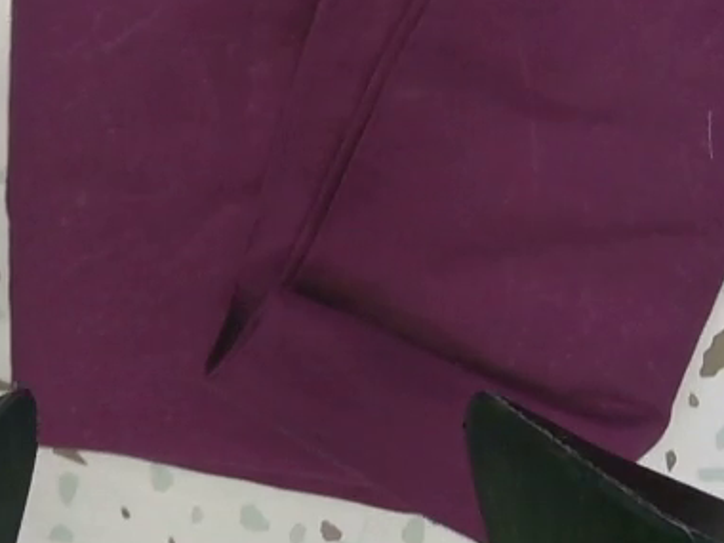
**Question:** Along the approach direction, how far is the cloth at [391, 132] past the fingertips? I need it in cm.
**Answer:** ~13.1 cm

**Question:** how much left or right till im lined up with the cloth at [391, 132]
I need it in cm.
**Answer:** 4.7 cm to the right

